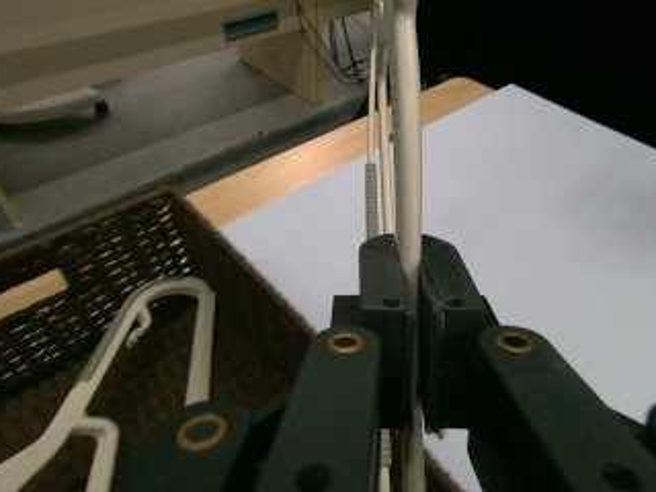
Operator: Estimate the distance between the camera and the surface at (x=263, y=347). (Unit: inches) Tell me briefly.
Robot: 13.6 inches from the camera.
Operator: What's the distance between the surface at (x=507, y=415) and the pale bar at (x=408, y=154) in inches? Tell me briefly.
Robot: Best guess: 2.0 inches.
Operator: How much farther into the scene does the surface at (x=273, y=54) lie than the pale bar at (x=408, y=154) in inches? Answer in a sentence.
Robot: The surface at (x=273, y=54) is 72.6 inches farther back.
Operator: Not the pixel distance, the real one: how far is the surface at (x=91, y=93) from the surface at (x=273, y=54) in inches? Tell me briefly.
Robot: Roughly 28.7 inches.
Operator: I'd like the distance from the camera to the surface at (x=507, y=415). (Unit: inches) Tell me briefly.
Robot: Looks like 2.4 inches.
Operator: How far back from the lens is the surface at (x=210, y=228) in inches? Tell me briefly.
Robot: About 12.4 inches.
